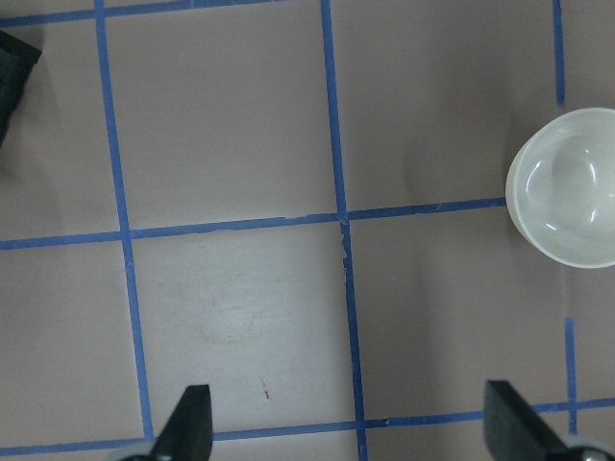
Is distance camera to pixel (138, 221) smaller than 20 cm?
Answer: No.
What's nearer the camera in this picture, pixel (530, 46) or pixel (496, 438)?
Answer: pixel (496, 438)
Can you tell how far pixel (31, 108) is from the camera in cm? No need to be exact.
Answer: 47
What's the 3D distance pixel (413, 169) to pixel (530, 46) in cm? No need to be exact.
Answer: 18
Are the camera and pixel (413, 169) separated by more than 60 cm?
Answer: No.
